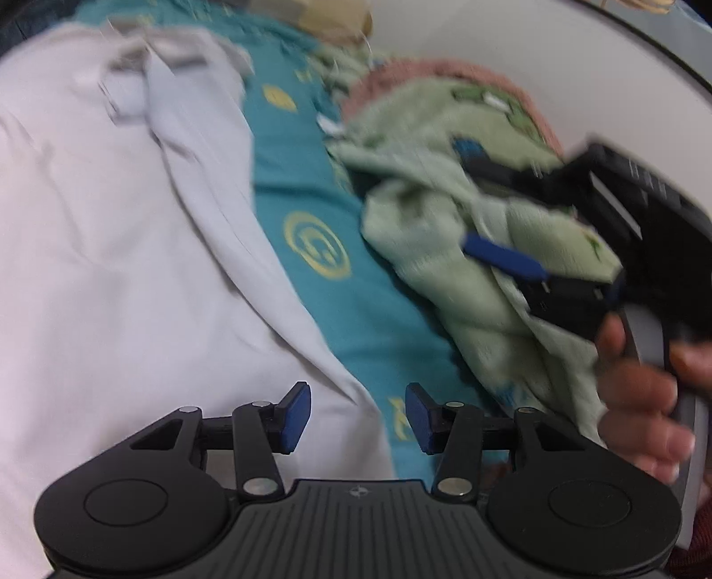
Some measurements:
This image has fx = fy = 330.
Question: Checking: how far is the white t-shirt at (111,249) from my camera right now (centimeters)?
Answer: Roughly 15.8 cm

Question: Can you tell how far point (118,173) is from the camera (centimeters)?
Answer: Roughly 18.2 cm

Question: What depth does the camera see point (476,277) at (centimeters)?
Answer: Roughly 31.7 cm

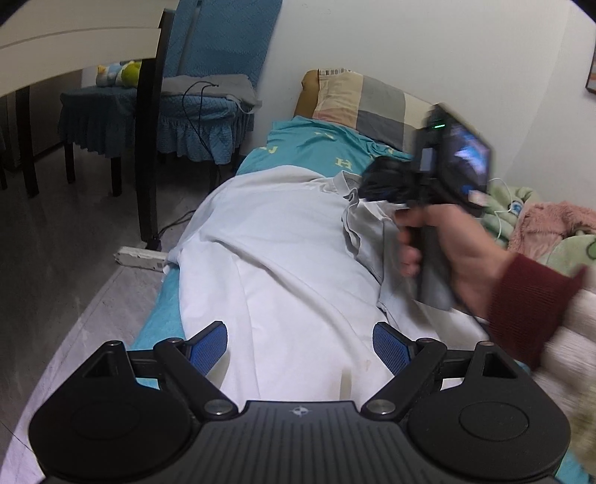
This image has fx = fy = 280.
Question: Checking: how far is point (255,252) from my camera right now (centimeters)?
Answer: Roughly 29.9 cm

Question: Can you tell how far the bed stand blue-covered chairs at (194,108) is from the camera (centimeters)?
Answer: Roughly 81.1 cm

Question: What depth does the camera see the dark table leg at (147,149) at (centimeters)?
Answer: Roughly 69.1 cm

